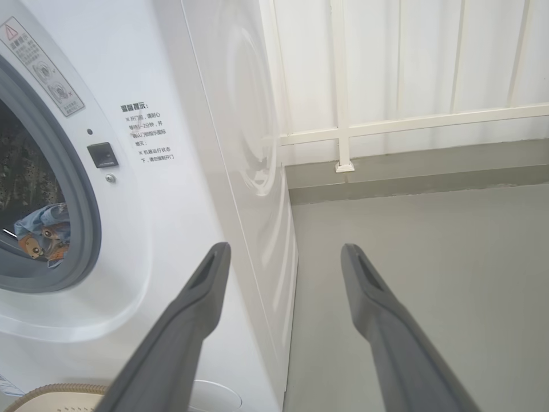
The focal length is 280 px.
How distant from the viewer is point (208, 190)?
0.246 meters

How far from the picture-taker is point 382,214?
0.920 metres

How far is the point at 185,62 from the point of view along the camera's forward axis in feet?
0.739

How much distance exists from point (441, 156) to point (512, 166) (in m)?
0.232

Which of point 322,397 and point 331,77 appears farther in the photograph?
point 331,77

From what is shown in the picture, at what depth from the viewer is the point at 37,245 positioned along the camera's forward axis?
1.308 feet

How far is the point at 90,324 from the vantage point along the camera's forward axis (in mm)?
392

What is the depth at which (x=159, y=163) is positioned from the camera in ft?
0.774

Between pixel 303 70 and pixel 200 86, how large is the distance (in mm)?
880

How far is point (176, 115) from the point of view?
217 millimetres

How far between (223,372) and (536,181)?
1.123 meters

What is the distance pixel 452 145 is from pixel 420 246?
1.997ft

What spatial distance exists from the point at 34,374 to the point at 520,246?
1.071 metres

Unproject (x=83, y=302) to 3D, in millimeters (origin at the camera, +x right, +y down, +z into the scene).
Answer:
(-258, 132, 376)

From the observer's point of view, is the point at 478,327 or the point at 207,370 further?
the point at 478,327

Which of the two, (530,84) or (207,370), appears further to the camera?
(530,84)

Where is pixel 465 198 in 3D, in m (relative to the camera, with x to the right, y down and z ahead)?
(0.621, -0.023, 0.908)

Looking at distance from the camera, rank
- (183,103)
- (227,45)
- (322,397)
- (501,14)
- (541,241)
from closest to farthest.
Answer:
(183,103), (227,45), (322,397), (541,241), (501,14)

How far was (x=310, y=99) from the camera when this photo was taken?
107.1 centimetres

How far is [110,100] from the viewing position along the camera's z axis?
0.218 metres

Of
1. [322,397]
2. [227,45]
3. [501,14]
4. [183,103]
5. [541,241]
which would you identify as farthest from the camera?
[501,14]

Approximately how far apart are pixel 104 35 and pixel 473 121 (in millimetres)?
1173

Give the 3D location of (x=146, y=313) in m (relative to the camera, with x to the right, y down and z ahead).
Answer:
(-0.153, 0.130, 0.333)
